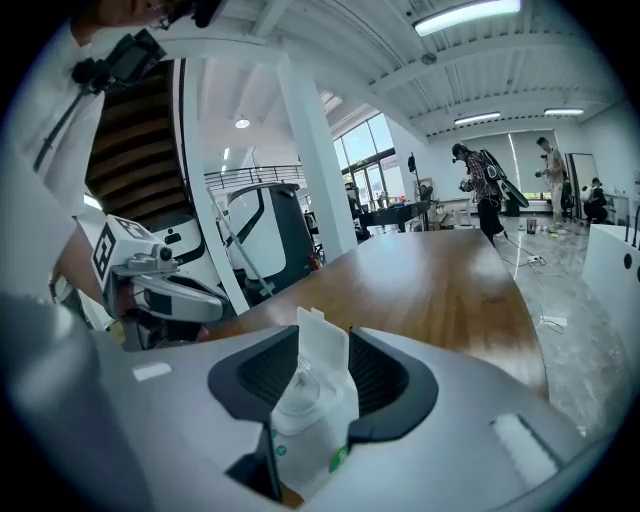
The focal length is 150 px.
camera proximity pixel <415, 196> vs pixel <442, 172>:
Pixel <442, 172>
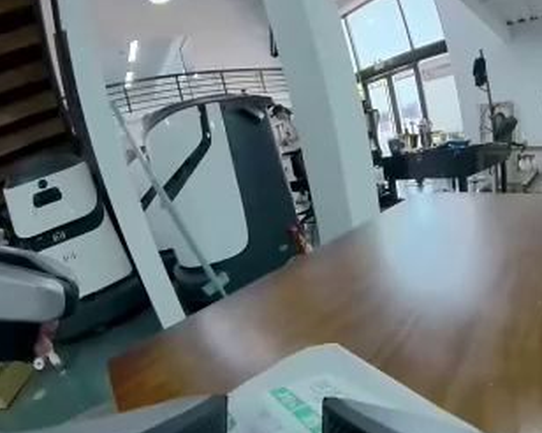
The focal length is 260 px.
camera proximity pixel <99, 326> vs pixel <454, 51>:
Pixel <99, 326>
